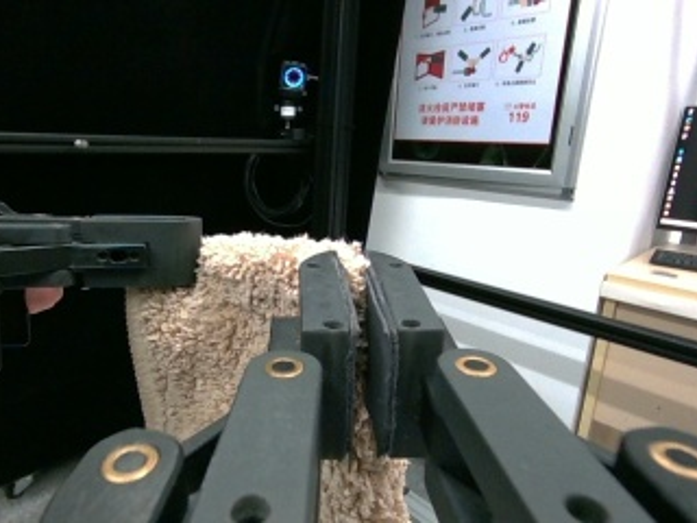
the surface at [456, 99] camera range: 142 centimetres.
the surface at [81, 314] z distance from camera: 125 centimetres.
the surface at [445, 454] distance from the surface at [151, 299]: 13 centimetres.
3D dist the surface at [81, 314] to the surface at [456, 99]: 124 centimetres.
